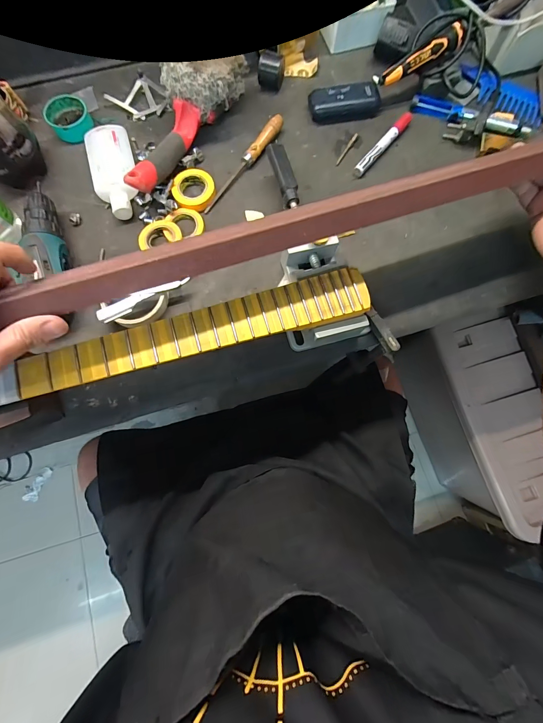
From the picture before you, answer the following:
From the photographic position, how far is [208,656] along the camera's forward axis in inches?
7.40

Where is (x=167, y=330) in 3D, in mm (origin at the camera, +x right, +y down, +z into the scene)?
(-116, -34, 340)

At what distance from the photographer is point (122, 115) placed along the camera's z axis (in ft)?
1.60

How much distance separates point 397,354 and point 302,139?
0.80 m

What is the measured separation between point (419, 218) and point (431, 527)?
106.1cm

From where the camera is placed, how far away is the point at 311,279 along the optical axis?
0.36 m

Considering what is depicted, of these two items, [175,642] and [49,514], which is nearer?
[175,642]

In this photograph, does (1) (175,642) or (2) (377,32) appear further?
(2) (377,32)

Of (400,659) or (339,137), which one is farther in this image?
(339,137)

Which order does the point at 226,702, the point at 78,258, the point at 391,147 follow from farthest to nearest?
the point at 391,147 > the point at 78,258 > the point at 226,702

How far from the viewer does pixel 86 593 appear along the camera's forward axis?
1.00 meters

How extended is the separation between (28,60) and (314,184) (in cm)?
46.1

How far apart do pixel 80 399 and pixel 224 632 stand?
0.31m

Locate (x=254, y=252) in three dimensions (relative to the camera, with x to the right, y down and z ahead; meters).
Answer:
(-0.017, -0.105, 0.295)

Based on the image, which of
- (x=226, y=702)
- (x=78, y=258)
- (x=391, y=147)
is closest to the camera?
(x=226, y=702)

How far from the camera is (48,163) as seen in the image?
472 mm

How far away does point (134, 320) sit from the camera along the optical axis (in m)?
0.40

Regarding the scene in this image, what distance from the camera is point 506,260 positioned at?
421 millimetres

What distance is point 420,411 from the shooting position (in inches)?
42.40

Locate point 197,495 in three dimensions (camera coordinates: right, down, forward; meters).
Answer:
(-0.126, 0.227, 0.517)

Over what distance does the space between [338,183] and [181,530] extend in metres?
0.57

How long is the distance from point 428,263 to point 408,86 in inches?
12.44

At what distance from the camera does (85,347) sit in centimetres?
33.2
